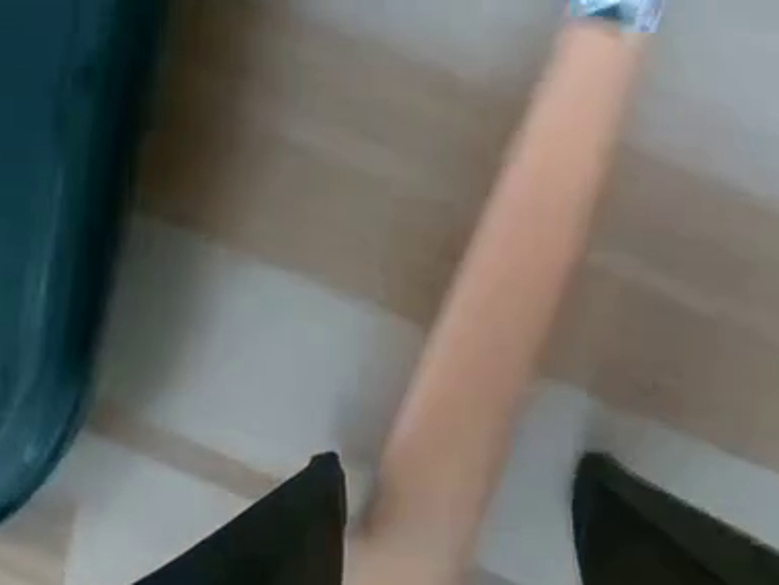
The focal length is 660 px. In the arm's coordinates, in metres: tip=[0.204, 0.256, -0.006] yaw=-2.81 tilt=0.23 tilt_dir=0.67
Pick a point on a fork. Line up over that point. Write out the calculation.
Fork: pixel (497, 328)
Going straight down, the gripper lands at: (459, 483)
Offset right in the image ≈ 0.004 m
Offset up in the image ≈ 0.027 m
Image right, in the arm's axes = (cos(yaw), sin(yaw)) = (cos(-2.81), sin(-2.81)) = (-0.946, -0.326)
Image up, in the arm's axes = (-sin(yaw), cos(yaw)) = (0.326, -0.946)
Move = offset right * image right + offset up * image up = 0.004 * (-0.946, -0.326) + 0.027 * (0.326, -0.946) = (0.005, -0.027) m
Goal = tip + move = (0.204, 0.256) + (0.005, -0.027) = (0.209, 0.229) m
Distance to move = sqrt(0.005^2 + (-0.027)^2) = 0.027 m
Already lined up (within 0.02 m)? 0.027 >= 0.02, so no
